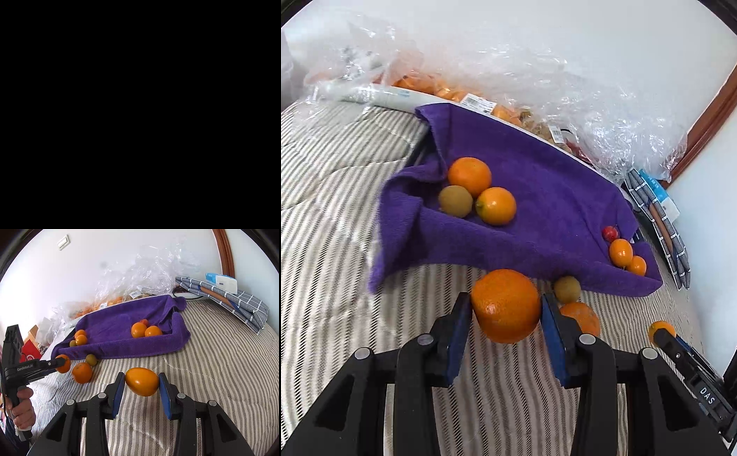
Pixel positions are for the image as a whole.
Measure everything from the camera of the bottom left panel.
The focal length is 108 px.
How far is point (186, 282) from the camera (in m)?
0.286
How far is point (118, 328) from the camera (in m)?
0.277
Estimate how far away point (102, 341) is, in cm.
25.5
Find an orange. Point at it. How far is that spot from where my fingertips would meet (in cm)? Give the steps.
Where the fingertips would meet: at (142, 377), depth ≈ 12.9 cm
Orange: at (142, 381), depth ≈ 10.2 cm
Ahead = object depth − fingertip depth = 10.2 − 12.9 = -2.7 cm
Right of the fingertips ≈ 0.0 cm
Down from the fingertips ≈ -0.4 cm
Total distance = √(ahead² + right² + down²) = √((-2.7)² + 0.0² + (-0.4)²) = 2.7 cm
